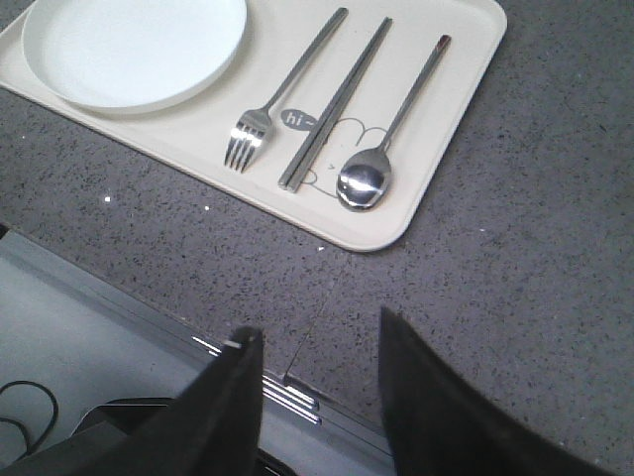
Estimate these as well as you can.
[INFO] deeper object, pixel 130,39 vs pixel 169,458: pixel 130,39
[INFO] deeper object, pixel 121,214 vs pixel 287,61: pixel 287,61
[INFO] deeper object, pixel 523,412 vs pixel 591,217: pixel 591,217
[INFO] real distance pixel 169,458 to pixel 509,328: 0.288m
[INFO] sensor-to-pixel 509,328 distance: 0.312m
